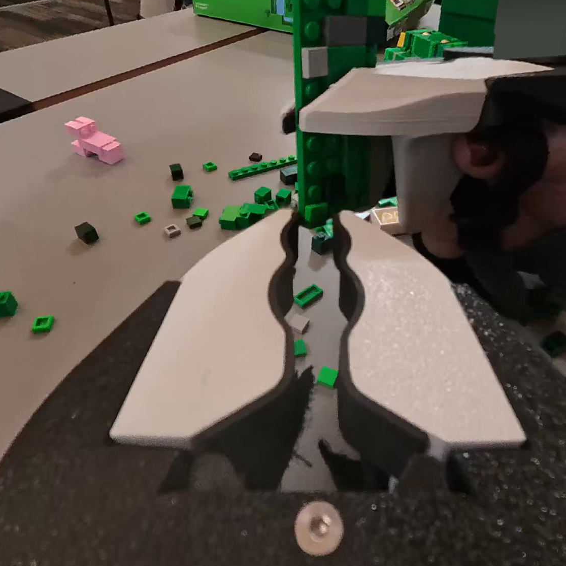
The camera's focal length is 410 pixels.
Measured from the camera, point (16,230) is 26.4 cm away.
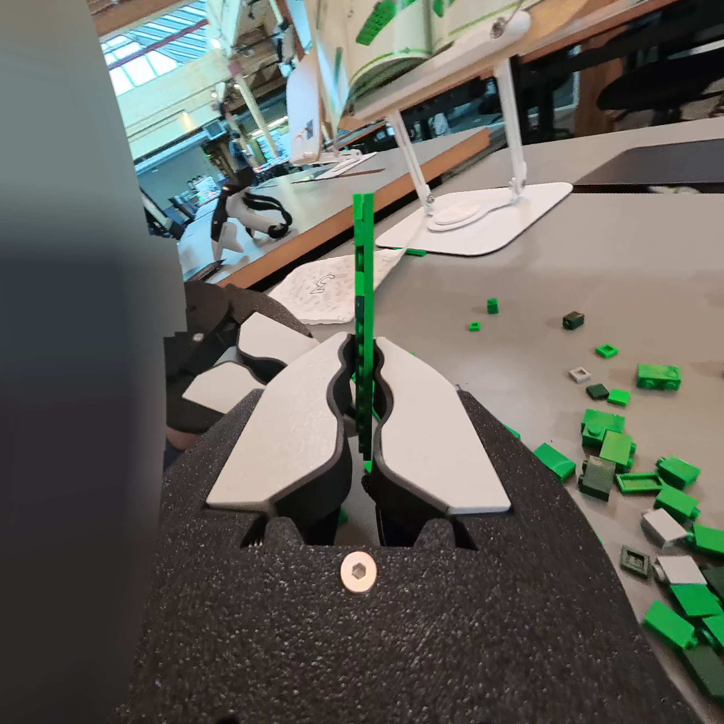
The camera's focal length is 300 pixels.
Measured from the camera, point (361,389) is 11.9 cm away.
